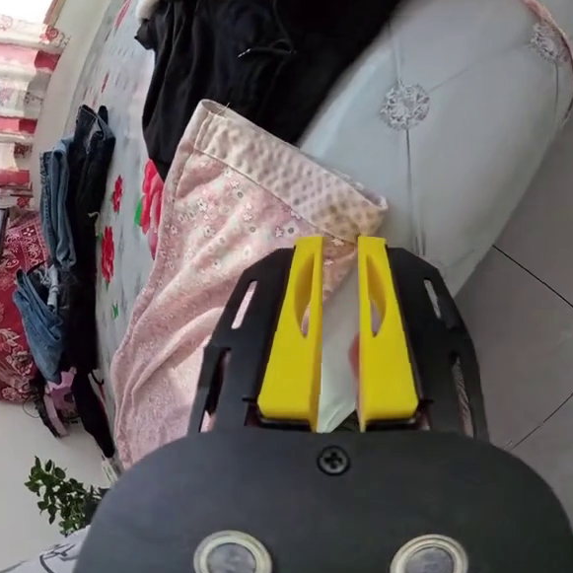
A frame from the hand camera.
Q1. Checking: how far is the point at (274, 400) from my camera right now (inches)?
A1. 2.6 inches

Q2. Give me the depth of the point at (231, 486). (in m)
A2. 0.047 metres

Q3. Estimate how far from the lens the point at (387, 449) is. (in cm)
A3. 4.8 centimetres

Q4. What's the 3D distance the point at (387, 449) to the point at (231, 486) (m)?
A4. 0.031 metres

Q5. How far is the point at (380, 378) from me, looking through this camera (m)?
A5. 0.067 metres

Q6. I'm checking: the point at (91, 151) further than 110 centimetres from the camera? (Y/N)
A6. N

